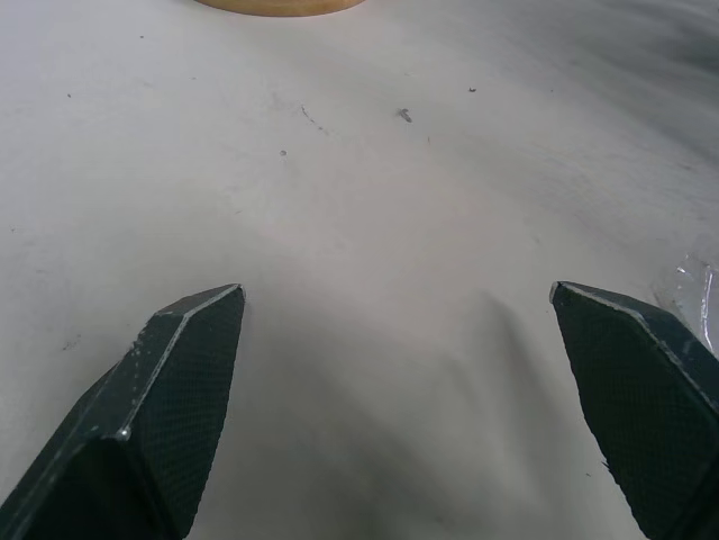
1. Distance, pixel (205, 160) to pixel (17, 420)?
A. 13.5 centimeters B. 9.1 centimeters C. 19.8 centimeters
B
2. depth from camera for pixel (184, 523)
A. 6.7 centimeters B. 14.3 centimeters C. 20.9 centimeters D. 9.8 centimeters
A
3. Quick sanity check: pixel (347, 421) more than 4 centimeters out from the camera?
A. No B. Yes
B
4. Let me know the depth of pixel (205, 160).
A. 14.9 centimeters B. 8.4 centimeters
A
5. Pixel (153, 101) is further than pixel (300, 341) by how much?
A. 5.5 centimeters B. 8.6 centimeters C. 13.4 centimeters
A
6. How far into the scene is pixel (17, 420), counting from the camera?
A. 15.2 centimeters B. 24.5 centimeters C. 9.5 centimeters D. 5.9 centimeters
C
7. does the camera sit more than 30 centimeters from pixel (673, 270)
A. Yes B. No
B
8. If you stretched a string from pixel (347, 421) straight to pixel (673, 270), how long would it be?
A. 11.7 centimeters B. 6.9 centimeters C. 4.1 centimeters D. 2.4 centimeters
A
